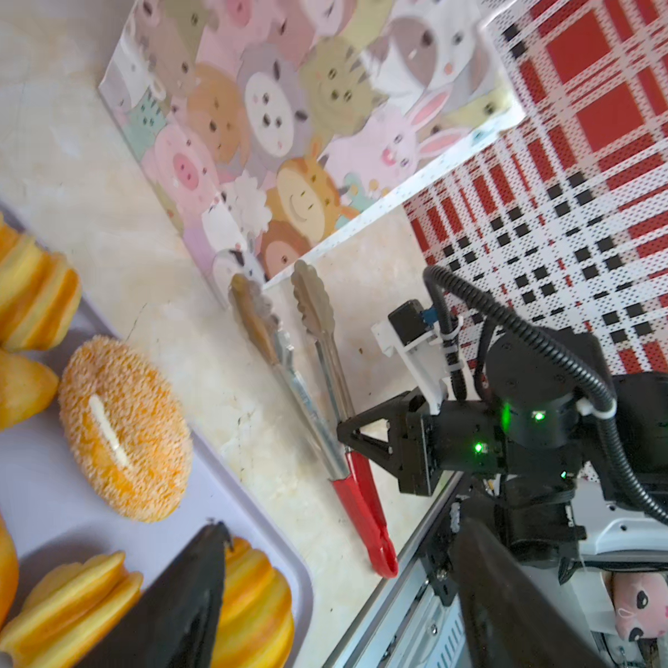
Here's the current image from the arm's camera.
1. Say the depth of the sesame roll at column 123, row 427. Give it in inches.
8.5 in
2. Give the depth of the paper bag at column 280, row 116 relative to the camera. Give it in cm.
26.1 cm
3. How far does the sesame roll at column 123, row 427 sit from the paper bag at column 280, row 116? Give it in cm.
21.3 cm
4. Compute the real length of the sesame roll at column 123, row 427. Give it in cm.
11.1 cm
